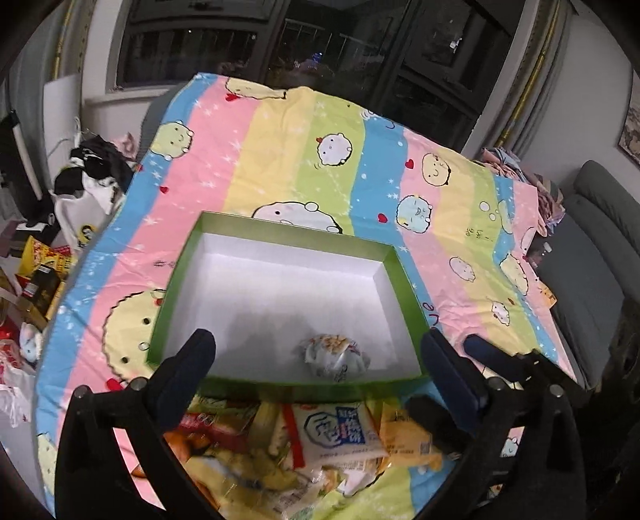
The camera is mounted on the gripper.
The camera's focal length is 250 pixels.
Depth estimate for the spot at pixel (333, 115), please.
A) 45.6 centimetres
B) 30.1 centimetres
A

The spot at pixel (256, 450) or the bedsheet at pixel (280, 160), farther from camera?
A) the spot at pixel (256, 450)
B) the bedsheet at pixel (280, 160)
B

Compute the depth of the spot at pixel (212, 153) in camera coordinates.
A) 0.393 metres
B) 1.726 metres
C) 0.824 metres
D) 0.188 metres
A

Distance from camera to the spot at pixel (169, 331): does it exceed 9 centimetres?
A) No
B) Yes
B

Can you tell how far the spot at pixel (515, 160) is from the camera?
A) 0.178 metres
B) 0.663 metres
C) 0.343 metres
B

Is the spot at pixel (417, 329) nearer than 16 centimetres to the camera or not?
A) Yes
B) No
B

